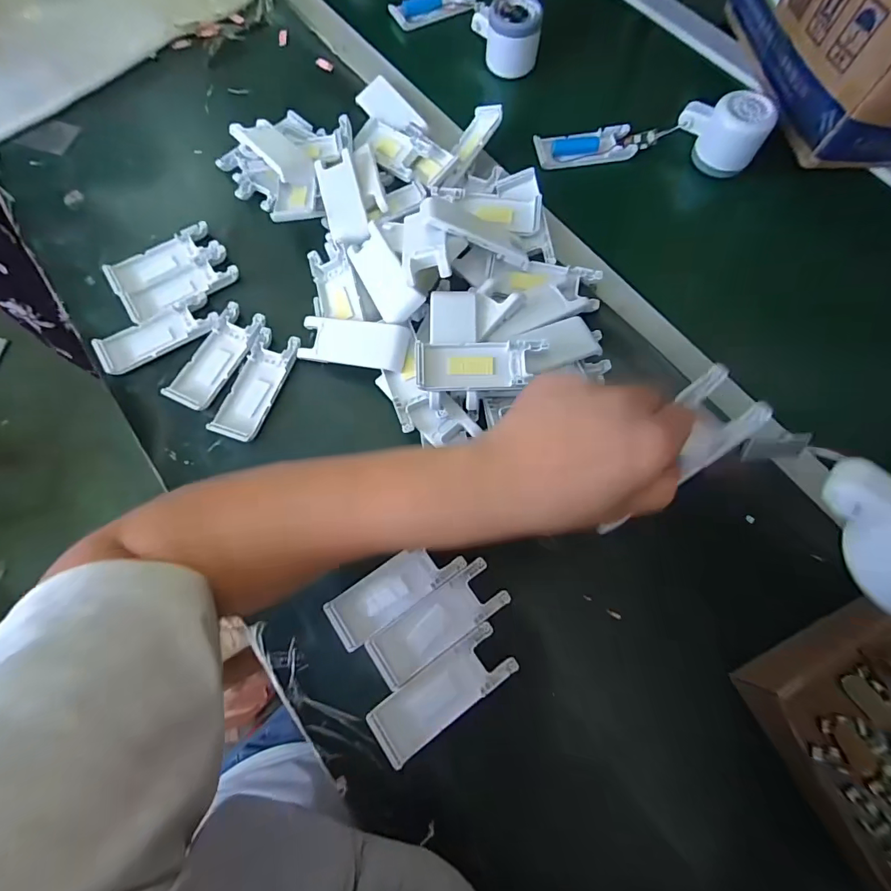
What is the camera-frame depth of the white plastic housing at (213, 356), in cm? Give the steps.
Edge pixels: (259, 314), (185, 407)
Real size across the line of sight ≈ 10.9 cm
Size in pixels = √((259 - 185)² + (407 - 314)²) = 119 px
Focal length ≈ 440 px
Distance from the camera = focal length × real size / size in pixels = 440 × 10.9 / 119 = 40.3 cm
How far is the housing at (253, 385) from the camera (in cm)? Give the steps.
Edge pixels: (294, 336), (234, 440)
Real size across the line of sight ≈ 10.8 cm
Size in pixels = √((294 - 234)² + (440 - 336)²) = 120 px
Distance from the camera = focal length × real size / size in pixels = 440 × 10.8 / 120 = 39.6 cm
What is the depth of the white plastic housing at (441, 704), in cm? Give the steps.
Edge pixels: (388, 761), (512, 657)
Real size across the line of sight ≈ 11.4 cm
Size in pixels = √((512 - 388)² + (761 - 657)²) = 162 px
Distance from the camera = focal length × real size / size in pixels = 440 × 11.4 / 162 = 31.0 cm
